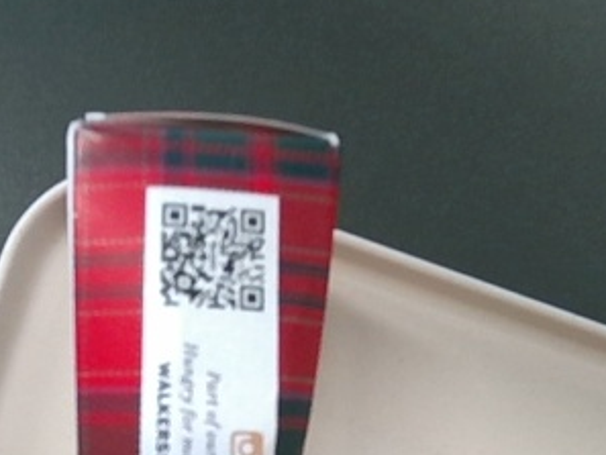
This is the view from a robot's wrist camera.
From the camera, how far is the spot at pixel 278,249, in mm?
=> 119 millimeters
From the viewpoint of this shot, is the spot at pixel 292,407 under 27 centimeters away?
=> yes
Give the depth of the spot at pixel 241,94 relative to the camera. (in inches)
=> 8.9 inches
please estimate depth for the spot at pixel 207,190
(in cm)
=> 11.7 centimeters
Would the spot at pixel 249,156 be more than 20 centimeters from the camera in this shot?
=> no
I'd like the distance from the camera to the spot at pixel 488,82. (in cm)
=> 24.8 centimeters
